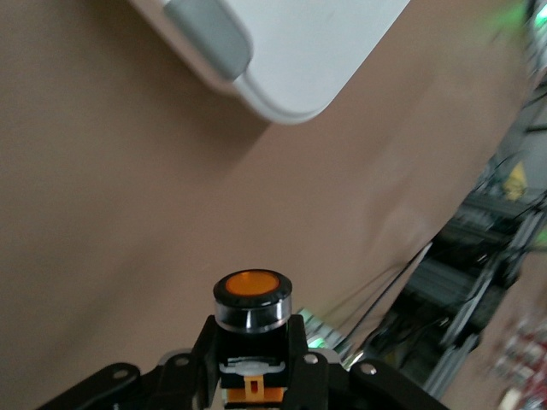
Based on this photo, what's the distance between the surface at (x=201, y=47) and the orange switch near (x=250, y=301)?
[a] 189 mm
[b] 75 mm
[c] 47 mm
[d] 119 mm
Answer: a
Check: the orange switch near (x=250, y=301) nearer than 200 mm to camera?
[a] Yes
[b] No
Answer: a
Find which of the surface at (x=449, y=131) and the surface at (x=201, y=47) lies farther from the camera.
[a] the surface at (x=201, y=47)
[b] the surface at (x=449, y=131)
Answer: b
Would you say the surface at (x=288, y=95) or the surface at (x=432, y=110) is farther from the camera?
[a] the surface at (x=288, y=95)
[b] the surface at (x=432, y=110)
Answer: b
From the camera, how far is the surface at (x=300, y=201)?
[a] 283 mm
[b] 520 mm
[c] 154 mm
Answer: b
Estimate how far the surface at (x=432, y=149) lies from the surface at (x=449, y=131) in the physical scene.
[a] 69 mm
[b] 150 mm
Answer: a
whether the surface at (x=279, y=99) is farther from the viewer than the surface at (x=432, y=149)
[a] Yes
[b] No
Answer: b
